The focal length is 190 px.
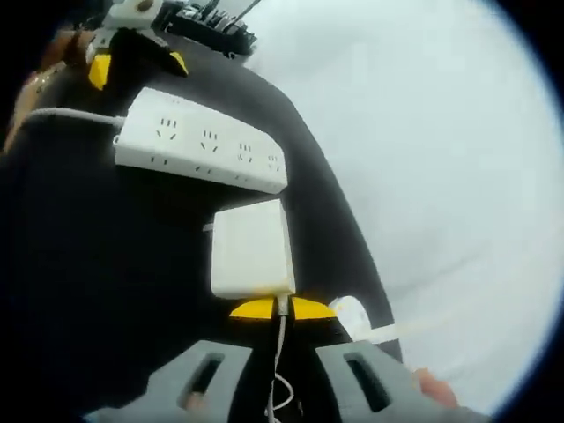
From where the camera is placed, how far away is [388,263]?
1.418 ft

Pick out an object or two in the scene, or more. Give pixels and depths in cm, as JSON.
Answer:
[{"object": "strip", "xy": [201, 144], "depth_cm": 15.3}, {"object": "plug", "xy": [251, 249], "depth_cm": 11.7}]

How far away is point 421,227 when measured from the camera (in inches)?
14.96

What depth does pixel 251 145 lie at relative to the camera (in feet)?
0.679

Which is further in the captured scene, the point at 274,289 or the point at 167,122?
the point at 167,122

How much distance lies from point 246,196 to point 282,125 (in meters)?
0.297

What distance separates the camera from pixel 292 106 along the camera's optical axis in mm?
641

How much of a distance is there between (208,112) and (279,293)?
0.659 ft

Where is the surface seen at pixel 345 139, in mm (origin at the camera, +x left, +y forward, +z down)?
(-191, 532, -230)

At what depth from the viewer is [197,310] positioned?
0.113 meters

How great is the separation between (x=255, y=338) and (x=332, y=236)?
282 millimetres

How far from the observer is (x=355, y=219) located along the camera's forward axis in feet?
1.609

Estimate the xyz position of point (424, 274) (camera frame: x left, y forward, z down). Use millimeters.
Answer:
(-362, 362, 159)

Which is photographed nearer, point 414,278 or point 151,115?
point 151,115

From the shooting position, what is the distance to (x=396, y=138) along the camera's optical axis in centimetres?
42.6

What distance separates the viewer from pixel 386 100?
0.434 meters

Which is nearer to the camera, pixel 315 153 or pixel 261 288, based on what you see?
pixel 261 288

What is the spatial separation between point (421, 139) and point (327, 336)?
53.5 cm
